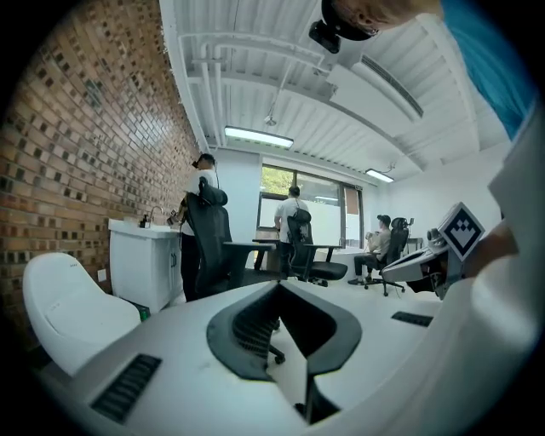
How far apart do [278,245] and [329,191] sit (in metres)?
2.598

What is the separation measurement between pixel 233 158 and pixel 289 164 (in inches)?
56.06

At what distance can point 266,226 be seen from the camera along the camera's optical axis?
3.070m

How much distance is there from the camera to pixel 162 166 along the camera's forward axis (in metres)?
1.249

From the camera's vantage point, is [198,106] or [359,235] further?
[359,235]

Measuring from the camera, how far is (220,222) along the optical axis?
100.7 centimetres

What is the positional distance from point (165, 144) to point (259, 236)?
8.138 feet

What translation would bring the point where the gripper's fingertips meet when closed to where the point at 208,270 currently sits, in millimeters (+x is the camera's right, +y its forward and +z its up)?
(-392, 546, -273)

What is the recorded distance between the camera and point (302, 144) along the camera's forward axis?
2.796m

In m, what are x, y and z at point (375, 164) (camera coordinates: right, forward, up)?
(2.914, 3.035, 1.419)

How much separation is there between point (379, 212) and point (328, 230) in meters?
2.226

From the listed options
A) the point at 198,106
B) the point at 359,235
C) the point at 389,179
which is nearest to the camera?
the point at 198,106

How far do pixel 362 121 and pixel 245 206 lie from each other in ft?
9.120

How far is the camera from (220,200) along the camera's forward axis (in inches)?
41.32

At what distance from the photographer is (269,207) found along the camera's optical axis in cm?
314.7

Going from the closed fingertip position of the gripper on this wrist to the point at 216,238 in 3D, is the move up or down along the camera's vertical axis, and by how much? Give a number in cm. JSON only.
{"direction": "down", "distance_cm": 12.1}

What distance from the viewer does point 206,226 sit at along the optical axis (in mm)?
790

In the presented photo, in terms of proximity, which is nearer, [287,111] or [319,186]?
[287,111]

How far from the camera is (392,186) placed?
3448 mm

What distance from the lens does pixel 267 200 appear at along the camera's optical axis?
3161 mm

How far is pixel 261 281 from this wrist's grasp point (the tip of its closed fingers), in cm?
80.4

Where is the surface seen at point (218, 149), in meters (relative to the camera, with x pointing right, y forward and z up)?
(-1.361, 2.758, 1.547)

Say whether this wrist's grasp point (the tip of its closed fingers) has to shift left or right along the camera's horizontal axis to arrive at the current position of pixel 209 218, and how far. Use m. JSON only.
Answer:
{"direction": "left", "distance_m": 0.476}

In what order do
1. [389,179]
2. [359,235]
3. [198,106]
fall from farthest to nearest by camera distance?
[359,235] > [389,179] > [198,106]

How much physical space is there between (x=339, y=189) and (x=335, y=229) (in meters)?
1.273

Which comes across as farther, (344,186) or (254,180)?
(344,186)

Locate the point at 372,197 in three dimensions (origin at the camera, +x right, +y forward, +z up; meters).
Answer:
(3.385, 3.841, 0.578)
